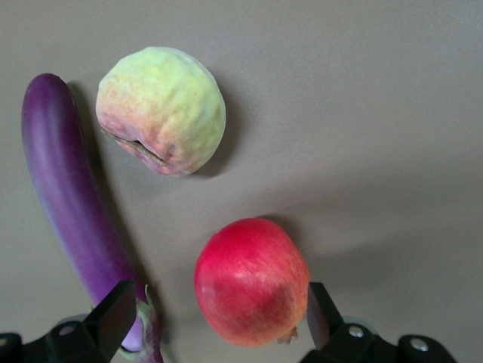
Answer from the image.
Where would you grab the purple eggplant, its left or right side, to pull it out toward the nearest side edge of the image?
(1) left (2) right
1
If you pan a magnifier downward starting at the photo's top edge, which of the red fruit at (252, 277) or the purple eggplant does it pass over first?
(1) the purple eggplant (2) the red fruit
1
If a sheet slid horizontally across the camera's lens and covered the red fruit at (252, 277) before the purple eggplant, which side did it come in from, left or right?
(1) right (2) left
1
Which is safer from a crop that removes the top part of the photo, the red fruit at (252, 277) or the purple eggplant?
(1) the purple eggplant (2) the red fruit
2
